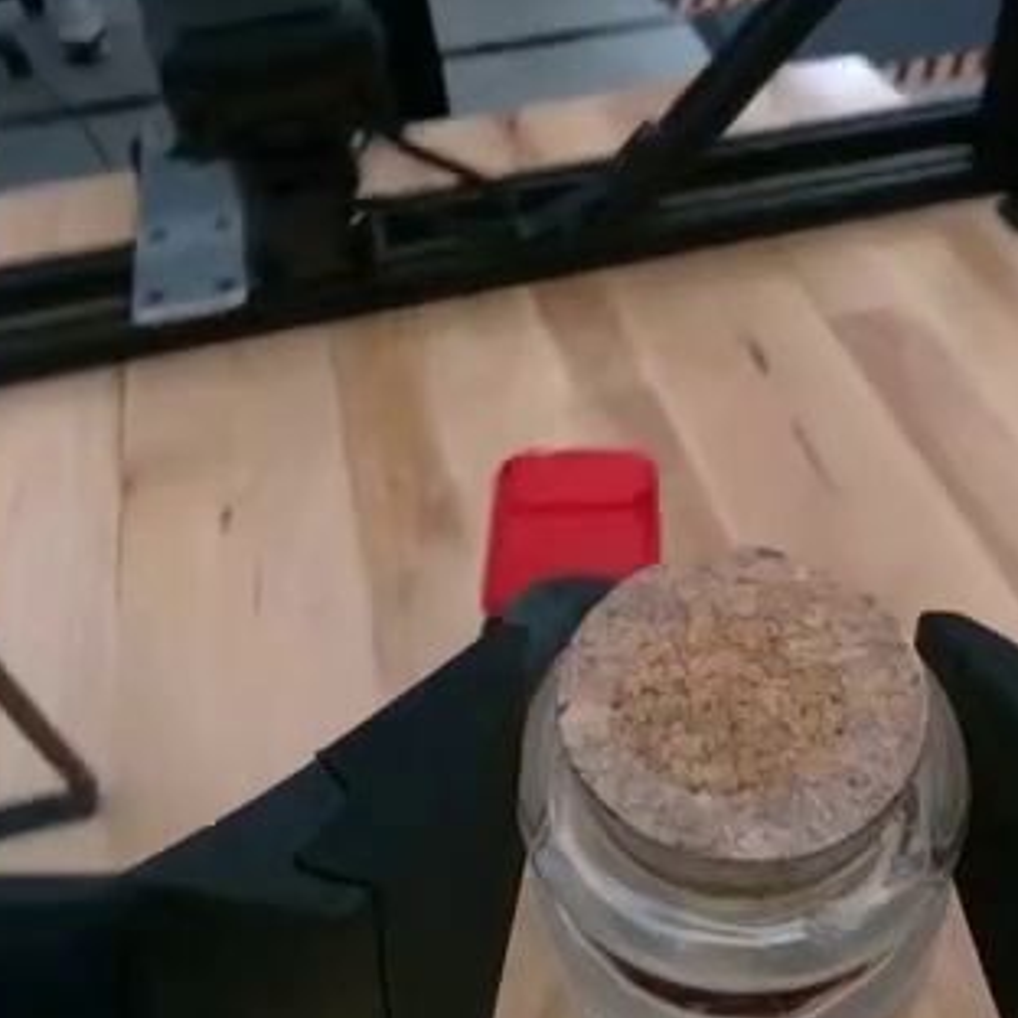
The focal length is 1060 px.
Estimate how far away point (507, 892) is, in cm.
8.7
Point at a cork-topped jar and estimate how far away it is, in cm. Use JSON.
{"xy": [745, 761], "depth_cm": 7.9}
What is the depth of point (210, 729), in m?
0.34
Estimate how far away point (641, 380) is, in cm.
46.6
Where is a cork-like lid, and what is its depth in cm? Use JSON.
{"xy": [739, 683], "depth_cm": 8.4}
